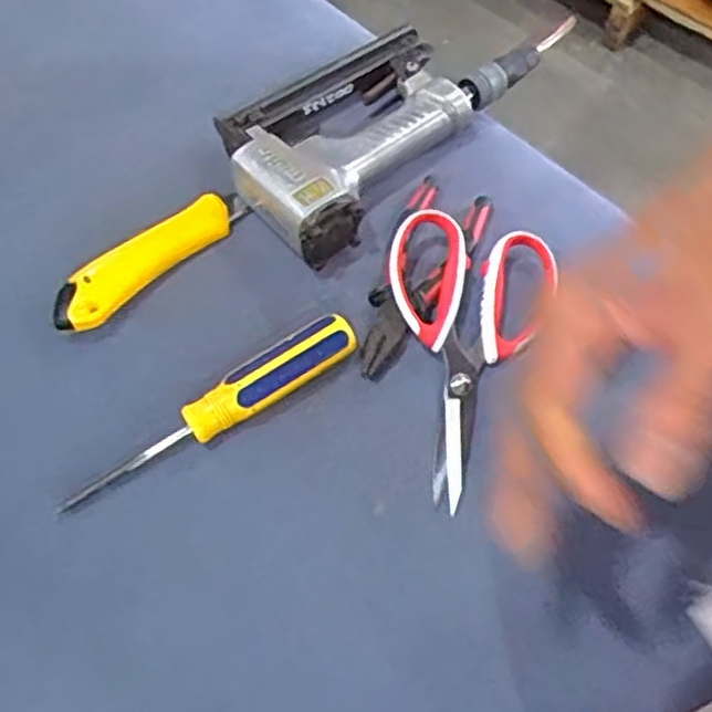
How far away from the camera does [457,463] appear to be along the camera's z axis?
452 millimetres

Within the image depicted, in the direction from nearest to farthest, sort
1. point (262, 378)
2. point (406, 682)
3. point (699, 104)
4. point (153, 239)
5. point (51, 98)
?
point (406, 682), point (262, 378), point (153, 239), point (51, 98), point (699, 104)

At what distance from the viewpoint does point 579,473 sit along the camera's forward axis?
0.266 meters

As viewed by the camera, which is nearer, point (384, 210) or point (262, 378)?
point (262, 378)

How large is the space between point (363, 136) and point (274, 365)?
180 mm

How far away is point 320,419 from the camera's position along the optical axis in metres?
0.470

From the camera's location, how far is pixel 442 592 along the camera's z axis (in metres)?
0.425

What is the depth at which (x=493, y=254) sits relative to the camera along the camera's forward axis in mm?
497

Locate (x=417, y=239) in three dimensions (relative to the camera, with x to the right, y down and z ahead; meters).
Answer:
(0.042, -0.079, 0.519)

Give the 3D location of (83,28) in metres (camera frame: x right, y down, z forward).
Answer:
(-0.220, -0.264, 0.615)

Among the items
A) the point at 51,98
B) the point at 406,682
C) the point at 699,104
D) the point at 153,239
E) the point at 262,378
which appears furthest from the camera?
the point at 699,104

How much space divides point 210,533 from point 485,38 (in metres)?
1.379

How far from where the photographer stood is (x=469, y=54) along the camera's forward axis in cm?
154.1

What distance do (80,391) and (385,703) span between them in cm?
25.9

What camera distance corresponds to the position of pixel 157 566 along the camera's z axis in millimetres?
436

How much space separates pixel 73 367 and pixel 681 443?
367 mm

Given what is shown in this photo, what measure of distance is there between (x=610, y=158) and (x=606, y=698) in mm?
1393

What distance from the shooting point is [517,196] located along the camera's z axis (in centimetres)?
53.5

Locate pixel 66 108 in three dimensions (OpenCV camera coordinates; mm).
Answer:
(-223, -191, 589)

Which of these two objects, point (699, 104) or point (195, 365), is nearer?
point (195, 365)

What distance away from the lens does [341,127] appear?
1.854 feet

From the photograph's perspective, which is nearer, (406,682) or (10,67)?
(406,682)

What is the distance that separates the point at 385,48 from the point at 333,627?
0.418 m
